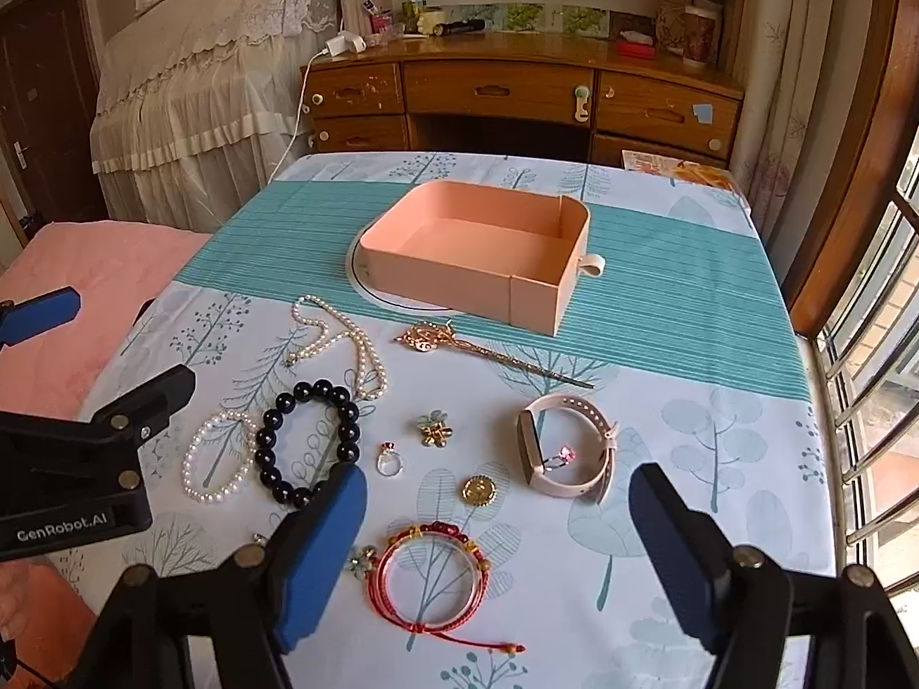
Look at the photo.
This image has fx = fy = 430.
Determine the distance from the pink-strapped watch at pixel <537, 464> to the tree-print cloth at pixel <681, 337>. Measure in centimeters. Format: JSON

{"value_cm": 17.2}

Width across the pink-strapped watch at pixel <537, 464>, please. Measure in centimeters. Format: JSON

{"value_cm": 5.8}

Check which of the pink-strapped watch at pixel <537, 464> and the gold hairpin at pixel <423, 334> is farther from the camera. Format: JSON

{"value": "gold hairpin"}

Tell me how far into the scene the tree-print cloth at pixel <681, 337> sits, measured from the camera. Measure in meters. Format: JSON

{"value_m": 0.324}

